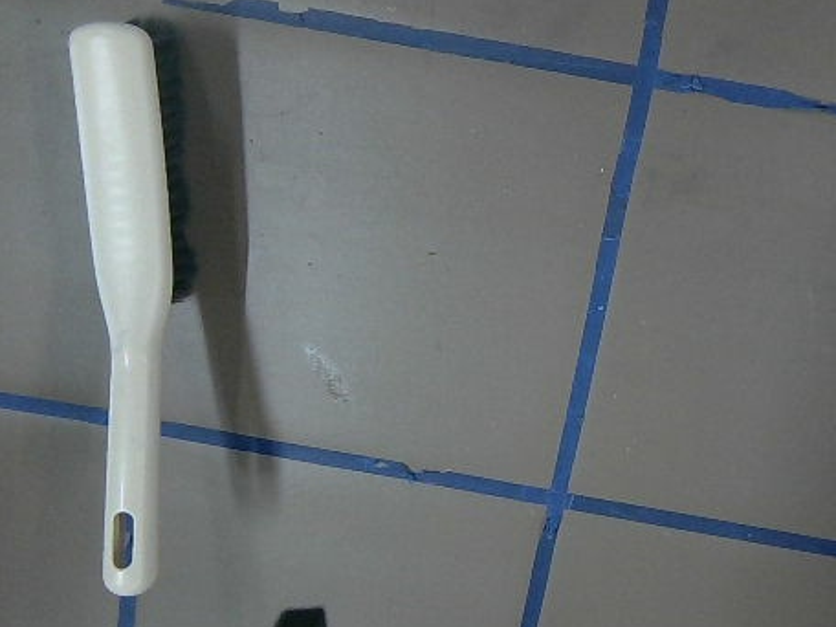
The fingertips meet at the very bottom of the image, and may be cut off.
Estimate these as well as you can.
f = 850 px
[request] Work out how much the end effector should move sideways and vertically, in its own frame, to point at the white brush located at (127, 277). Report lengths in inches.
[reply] left 8.1, then up 1.9
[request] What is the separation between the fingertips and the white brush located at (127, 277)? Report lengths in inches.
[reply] 13.4
